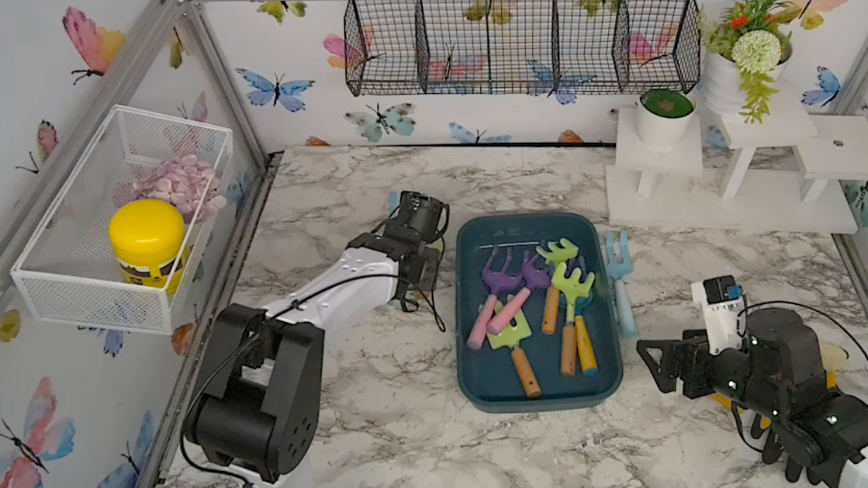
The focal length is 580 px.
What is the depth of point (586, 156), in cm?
124.2
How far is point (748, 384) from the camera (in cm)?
66.2
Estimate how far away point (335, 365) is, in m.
0.943
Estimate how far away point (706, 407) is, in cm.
89.4
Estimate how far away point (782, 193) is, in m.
1.144
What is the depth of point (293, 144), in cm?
126.0
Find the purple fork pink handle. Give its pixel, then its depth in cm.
(496, 282), 103.4 cm
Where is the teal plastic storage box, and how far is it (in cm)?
(491, 379), 91.6 cm
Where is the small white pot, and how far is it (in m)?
(667, 112), 0.973 m
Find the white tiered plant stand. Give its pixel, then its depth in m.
(771, 174), 1.215 m
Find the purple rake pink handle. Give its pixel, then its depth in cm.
(534, 275), 103.9 cm
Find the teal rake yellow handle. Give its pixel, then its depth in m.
(587, 359), 0.928 m
